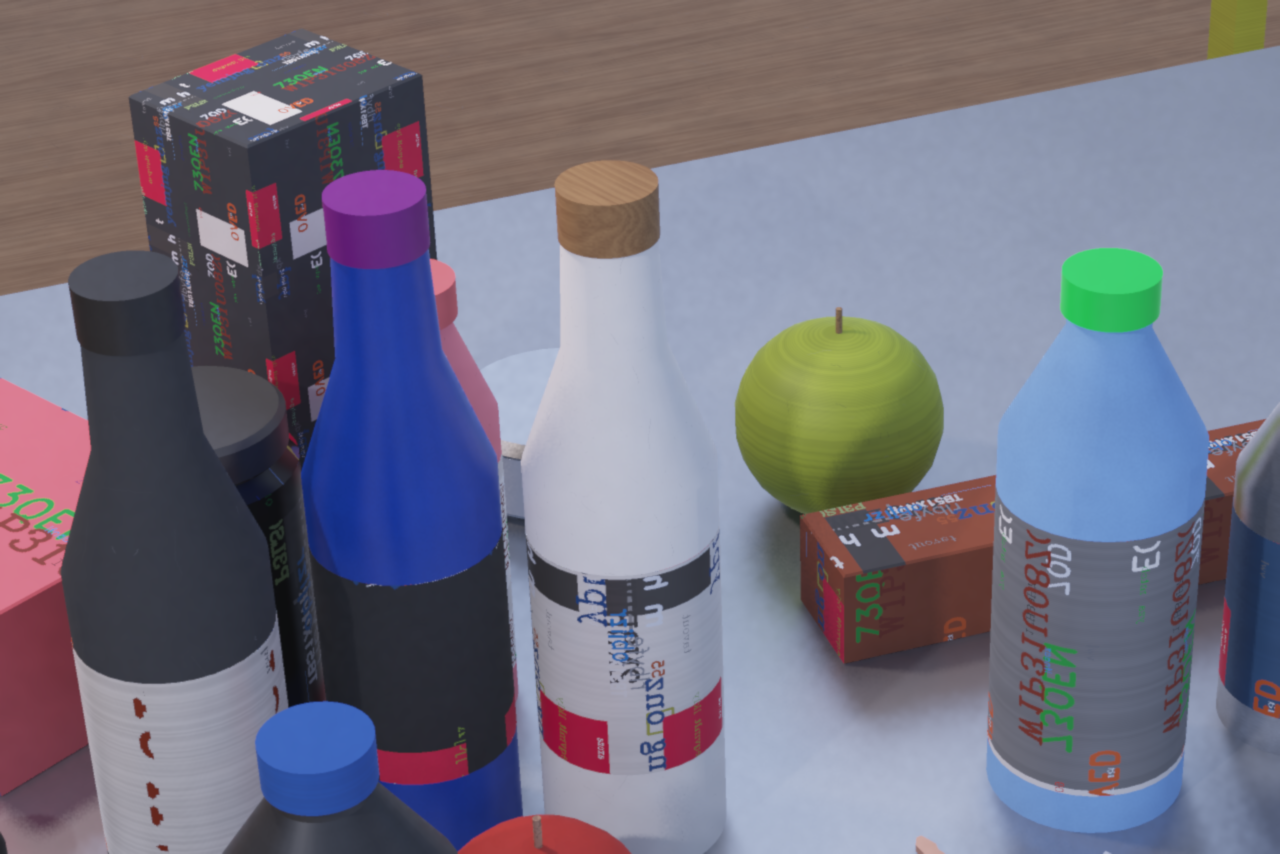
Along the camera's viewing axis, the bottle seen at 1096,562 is 0.853 m out.
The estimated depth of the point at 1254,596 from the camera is 0.915 m.
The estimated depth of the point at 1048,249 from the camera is 1.261 m.
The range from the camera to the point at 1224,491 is 1.010 m.
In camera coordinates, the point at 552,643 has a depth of 0.863 m.
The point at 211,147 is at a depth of 0.901 m.
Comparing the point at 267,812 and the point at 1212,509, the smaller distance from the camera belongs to the point at 267,812.
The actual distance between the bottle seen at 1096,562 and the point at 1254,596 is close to 0.089 m.
